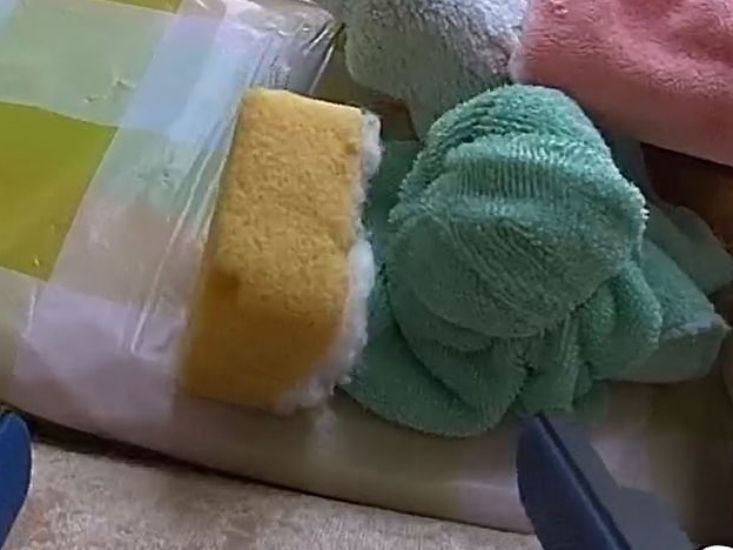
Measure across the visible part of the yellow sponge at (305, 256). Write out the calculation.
Real span ≈ 3.1 cm
Edges: (206, 238), (375, 270)
Span in the image = √((375 - 206)² + (270 - 238)²) = 172 px
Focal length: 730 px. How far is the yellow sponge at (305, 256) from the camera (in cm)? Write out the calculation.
Depth = focal length · real span / span in the image = 730 · 3.1 / 172 = 13.2 cm
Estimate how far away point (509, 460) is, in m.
0.17
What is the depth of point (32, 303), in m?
0.18
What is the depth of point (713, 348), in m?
0.16
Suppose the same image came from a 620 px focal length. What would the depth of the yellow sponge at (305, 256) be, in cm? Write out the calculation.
Depth = focal length · real span / span in the image = 620 · 3.1 / 172 = 11.2 cm
